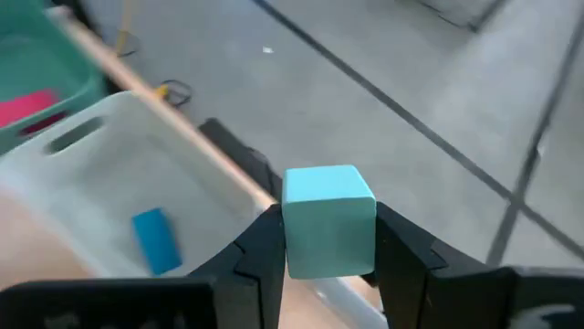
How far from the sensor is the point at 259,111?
4.893 feet

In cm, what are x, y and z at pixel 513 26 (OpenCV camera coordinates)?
(196.6, -126.9, 266.3)

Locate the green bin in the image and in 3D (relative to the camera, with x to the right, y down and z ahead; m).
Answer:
[36,64], at (-0.334, -0.129, 0.374)

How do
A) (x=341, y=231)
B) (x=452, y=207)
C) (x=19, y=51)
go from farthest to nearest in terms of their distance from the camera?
(x=452, y=207)
(x=19, y=51)
(x=341, y=231)

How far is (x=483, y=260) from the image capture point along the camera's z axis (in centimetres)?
145.1

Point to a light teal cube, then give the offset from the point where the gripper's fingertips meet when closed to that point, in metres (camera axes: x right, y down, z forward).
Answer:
(328, 229), offset (0.000, 0.002, -0.014)

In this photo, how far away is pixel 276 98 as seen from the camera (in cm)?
156.3

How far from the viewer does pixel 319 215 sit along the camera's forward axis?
3.71 inches

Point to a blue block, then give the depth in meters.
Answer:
(156, 239), 0.307 meters

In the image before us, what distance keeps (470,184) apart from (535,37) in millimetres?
2002

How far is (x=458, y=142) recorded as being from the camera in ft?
5.889

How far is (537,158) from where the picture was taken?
1.930 meters

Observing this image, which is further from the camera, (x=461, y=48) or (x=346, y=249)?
(x=461, y=48)

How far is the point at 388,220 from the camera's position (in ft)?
0.289

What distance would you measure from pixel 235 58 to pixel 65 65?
1.319m

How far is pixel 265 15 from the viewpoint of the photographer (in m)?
1.846

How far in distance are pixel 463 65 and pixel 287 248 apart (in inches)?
101.07

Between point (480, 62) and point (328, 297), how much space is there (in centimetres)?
257.4

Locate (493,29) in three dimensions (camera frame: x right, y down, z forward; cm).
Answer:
(171.2, -118.7, 255.8)

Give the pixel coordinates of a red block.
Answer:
(27, 109)

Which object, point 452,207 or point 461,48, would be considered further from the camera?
point 461,48
